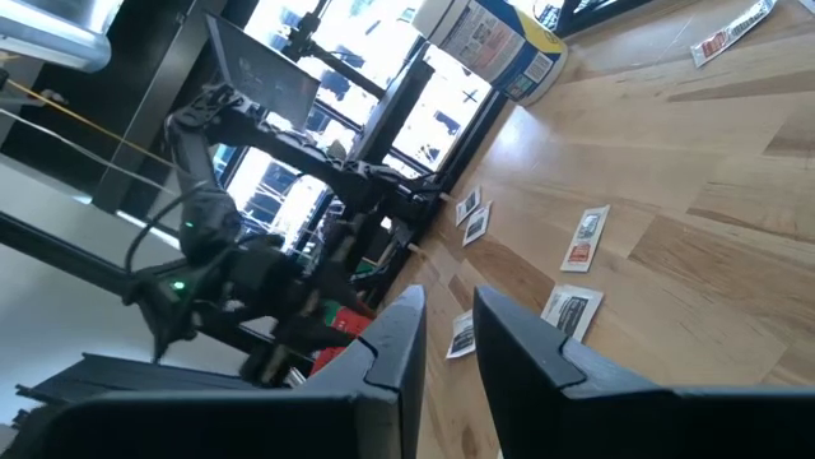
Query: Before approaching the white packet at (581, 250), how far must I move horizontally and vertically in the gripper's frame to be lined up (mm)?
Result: 127 to the right, 80 down
